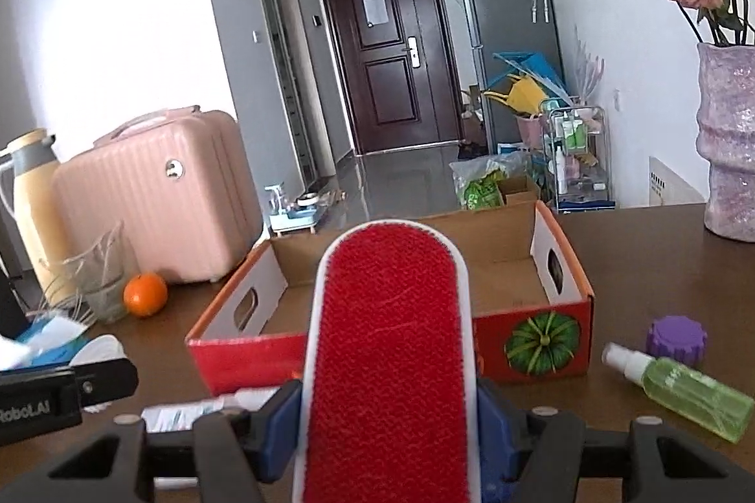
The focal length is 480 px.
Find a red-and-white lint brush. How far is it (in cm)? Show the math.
Position in the image: (390, 371)
Endpoints: (304, 370), (476, 370)
Apparent size = 476 - 304 = 172 px
Actual size ≈ 4.8 cm
Distance = focal length · actual size / apparent size = 480 · 4.8 / 172 = 13.4 cm
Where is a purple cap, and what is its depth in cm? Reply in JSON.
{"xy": [677, 336], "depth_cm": 34.5}
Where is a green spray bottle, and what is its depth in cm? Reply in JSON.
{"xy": [684, 394], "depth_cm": 28.2}
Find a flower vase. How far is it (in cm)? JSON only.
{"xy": [743, 145], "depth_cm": 43.0}
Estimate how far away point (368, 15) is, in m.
4.319
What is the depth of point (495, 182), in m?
2.606
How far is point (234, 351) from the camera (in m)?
0.377
